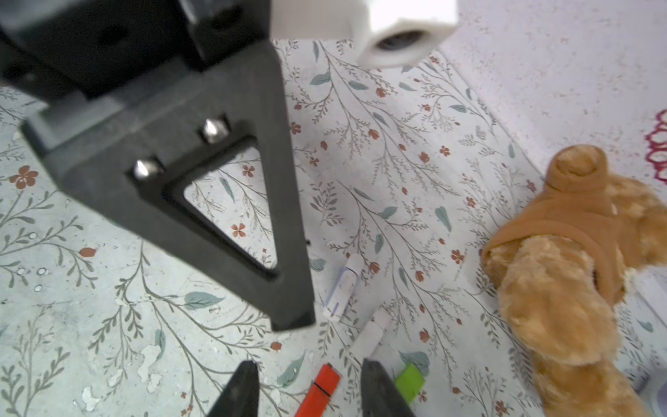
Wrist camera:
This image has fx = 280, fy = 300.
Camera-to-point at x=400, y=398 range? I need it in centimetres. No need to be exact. It's 8 centimeters away.
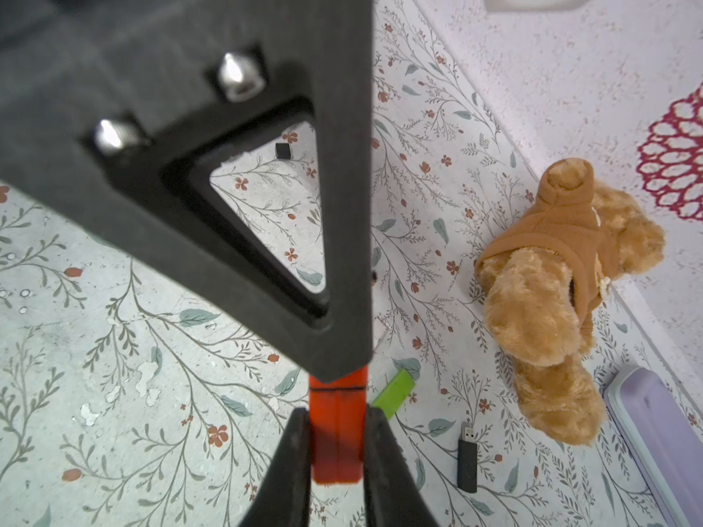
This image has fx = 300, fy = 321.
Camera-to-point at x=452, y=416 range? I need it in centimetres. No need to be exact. It's 31 centimeters away.
